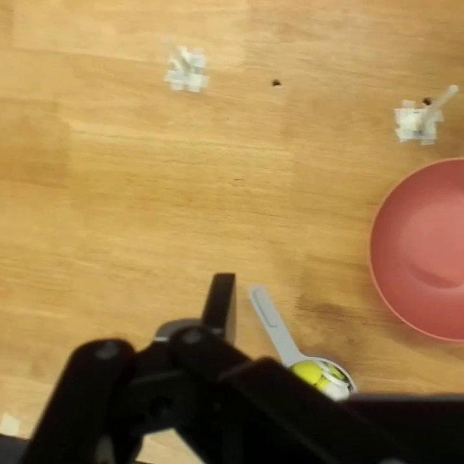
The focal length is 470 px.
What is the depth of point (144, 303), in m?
0.533
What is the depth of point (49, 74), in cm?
52.6
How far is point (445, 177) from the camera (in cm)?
46.4
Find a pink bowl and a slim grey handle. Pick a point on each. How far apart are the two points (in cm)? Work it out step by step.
Pink bowl: at (463, 226), depth ≈ 49.2 cm
Slim grey handle: at (256, 292), depth ≈ 46.7 cm
Difference in the image plane ≈ 22.3 cm
Depth difference = 49.2 − 46.7 = 2.5 cm
Straight-line distance = √(difference in the image plane² + depth difference²) = √(22.3² + 2.5²) = 22.4 cm
